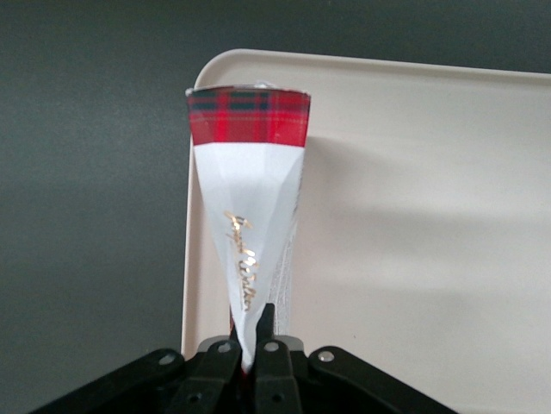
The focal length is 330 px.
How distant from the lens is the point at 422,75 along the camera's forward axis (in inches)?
9.37

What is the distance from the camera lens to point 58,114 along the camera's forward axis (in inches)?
9.71

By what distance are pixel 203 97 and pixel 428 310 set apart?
0.757 ft

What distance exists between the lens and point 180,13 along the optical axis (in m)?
0.236

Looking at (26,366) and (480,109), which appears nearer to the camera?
(480,109)

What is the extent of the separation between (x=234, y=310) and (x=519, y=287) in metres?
0.242

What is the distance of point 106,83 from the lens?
24.3 centimetres

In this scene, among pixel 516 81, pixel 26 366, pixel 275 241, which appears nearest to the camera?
pixel 275 241

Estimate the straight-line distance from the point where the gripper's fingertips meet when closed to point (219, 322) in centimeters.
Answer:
10.9

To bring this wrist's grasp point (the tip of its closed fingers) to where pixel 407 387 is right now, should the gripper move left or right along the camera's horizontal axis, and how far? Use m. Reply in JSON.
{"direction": "right", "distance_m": 0.049}

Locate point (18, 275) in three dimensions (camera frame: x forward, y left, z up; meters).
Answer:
(0.264, 0.206, -0.051)

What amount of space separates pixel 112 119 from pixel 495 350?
34.4 cm

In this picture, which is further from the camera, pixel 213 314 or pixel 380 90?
pixel 213 314

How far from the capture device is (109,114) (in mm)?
246

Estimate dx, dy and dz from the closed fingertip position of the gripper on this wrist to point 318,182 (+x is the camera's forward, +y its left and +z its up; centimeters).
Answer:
(8.5, -4.2, 7.4)

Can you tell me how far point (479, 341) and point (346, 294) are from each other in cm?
11.2

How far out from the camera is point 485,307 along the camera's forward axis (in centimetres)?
25.8

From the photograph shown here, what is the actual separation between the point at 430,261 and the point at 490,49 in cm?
15.8

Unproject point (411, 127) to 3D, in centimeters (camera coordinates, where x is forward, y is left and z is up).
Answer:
(24.2, -9.7, 6.1)

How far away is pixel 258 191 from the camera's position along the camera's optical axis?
12.2 centimetres

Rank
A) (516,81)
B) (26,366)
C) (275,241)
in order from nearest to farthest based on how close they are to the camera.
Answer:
(275,241)
(516,81)
(26,366)

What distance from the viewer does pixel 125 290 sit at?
264 mm

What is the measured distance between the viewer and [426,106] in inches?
9.47

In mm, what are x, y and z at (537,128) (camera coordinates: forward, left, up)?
(241, -189, 60)

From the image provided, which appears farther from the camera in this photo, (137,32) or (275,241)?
(137,32)

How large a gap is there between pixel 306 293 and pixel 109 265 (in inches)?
6.14

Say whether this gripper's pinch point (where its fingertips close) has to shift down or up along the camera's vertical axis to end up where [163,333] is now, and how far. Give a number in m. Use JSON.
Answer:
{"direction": "down", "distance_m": 0.046}
